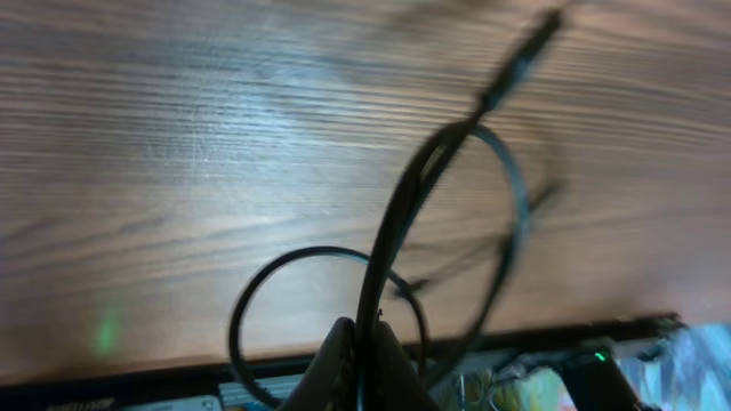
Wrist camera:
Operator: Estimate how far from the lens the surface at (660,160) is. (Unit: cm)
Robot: 22.5 centimetres.
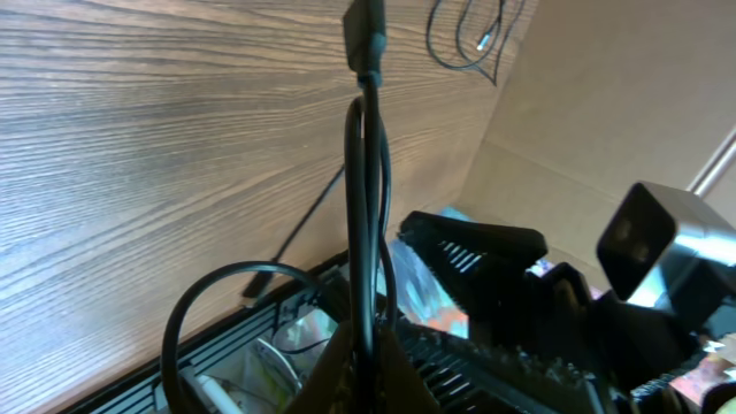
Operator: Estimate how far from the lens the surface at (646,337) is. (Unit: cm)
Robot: 15.5 centimetres.
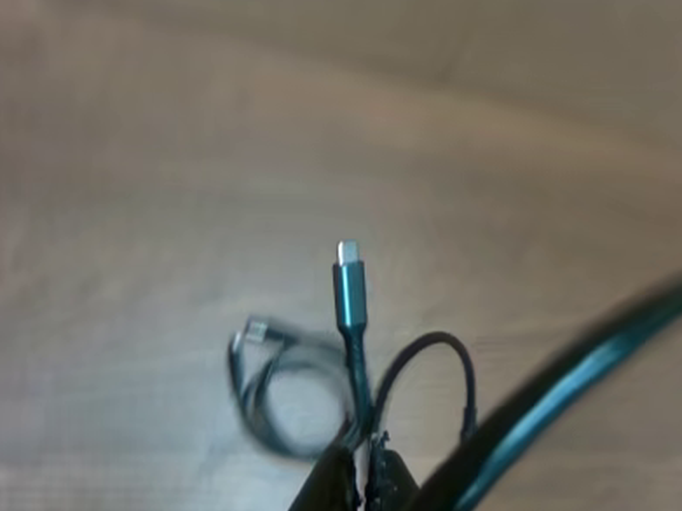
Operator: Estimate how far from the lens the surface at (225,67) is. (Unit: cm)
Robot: 52.4 centimetres.
